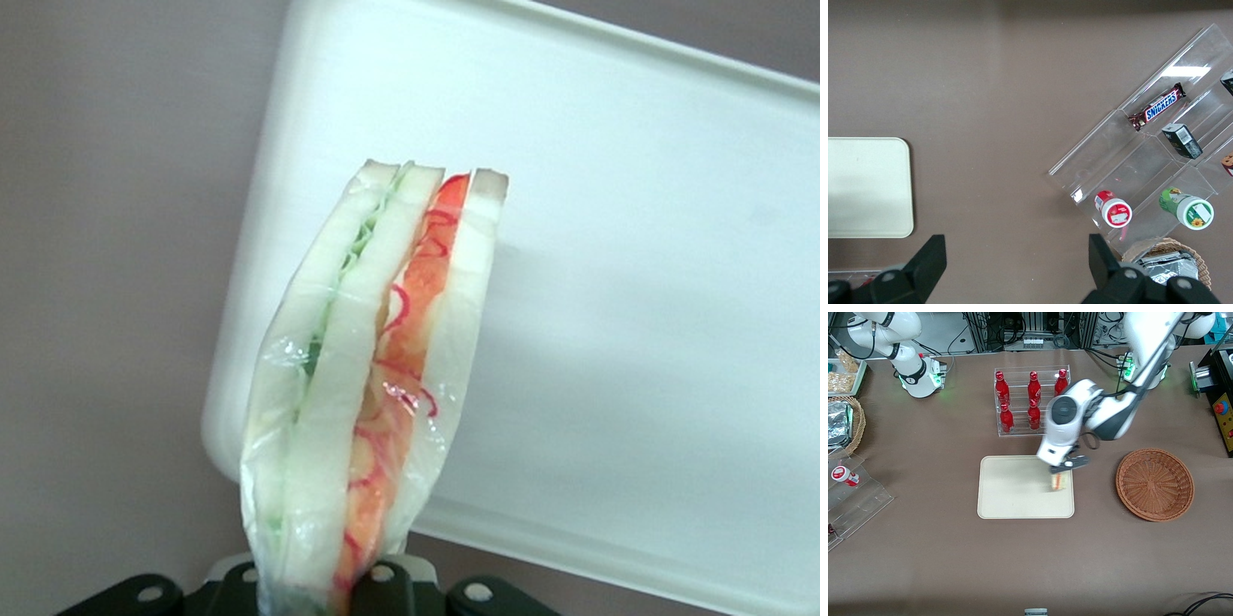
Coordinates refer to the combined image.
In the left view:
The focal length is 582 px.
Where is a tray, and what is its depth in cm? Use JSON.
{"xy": [643, 276], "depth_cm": 29.2}
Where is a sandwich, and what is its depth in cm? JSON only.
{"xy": [375, 382], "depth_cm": 12.8}
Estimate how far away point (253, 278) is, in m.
0.300
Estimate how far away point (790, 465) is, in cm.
31.2
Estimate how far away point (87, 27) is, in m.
0.275
